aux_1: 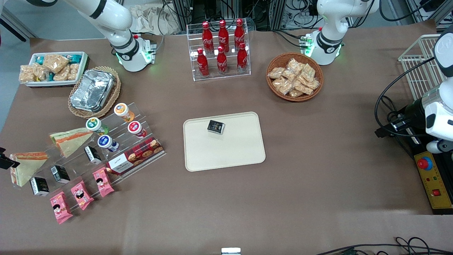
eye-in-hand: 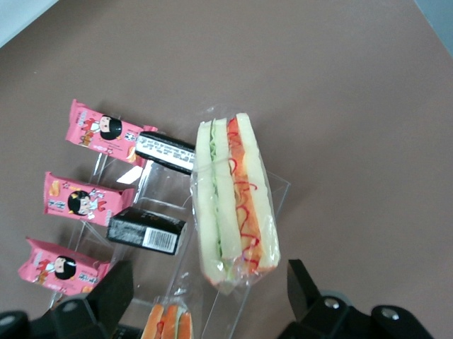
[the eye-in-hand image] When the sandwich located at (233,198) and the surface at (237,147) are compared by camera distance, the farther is the surface at (237,147).
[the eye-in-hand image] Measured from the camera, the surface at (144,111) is 41.2 cm away.
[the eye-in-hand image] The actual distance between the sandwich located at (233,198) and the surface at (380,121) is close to 33.0 cm.
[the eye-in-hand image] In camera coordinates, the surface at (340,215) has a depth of 42.3 cm.
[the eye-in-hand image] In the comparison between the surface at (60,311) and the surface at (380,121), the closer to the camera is the surface at (60,311).
